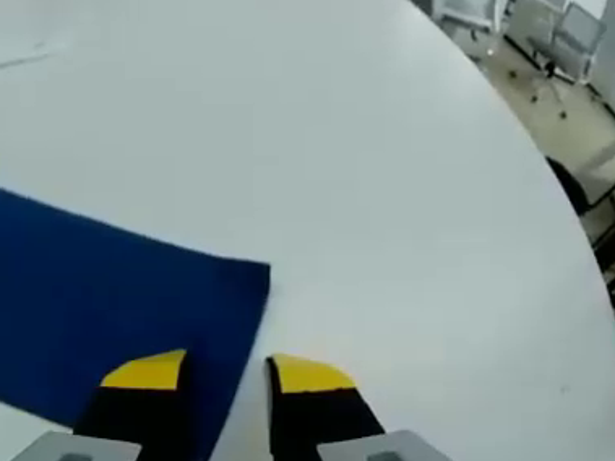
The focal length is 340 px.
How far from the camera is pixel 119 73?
0.213 meters

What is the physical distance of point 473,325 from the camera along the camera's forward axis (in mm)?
143

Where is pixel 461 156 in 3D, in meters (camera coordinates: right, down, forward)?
(0.106, -0.046, 0.212)

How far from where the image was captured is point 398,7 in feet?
1.325

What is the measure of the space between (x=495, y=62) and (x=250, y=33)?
3.108 meters

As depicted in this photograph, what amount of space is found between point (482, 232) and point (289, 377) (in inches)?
5.46

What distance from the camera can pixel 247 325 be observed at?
4.86 inches

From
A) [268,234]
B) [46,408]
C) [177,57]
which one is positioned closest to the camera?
[46,408]

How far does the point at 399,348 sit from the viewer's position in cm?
13.2

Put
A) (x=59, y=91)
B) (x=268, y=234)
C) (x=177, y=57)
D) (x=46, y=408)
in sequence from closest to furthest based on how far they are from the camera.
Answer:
(x=46, y=408), (x=268, y=234), (x=59, y=91), (x=177, y=57)

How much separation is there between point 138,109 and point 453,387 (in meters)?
0.230

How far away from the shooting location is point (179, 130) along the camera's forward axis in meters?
0.183

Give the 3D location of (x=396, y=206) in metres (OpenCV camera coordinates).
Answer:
(0.047, -0.012, 0.175)

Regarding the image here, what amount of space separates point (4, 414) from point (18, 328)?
39 millimetres

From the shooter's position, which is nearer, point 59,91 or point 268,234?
point 268,234

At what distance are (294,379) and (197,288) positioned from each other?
57 millimetres

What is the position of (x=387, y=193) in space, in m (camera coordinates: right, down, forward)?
(0.043, -0.019, 0.179)

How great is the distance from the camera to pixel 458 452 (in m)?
0.109

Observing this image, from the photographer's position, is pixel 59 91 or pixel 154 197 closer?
pixel 154 197

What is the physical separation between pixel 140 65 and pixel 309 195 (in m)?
0.177

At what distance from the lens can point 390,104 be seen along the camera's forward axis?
23.3 centimetres

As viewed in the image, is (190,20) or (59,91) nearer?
(59,91)

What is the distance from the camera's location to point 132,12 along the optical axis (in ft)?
0.958
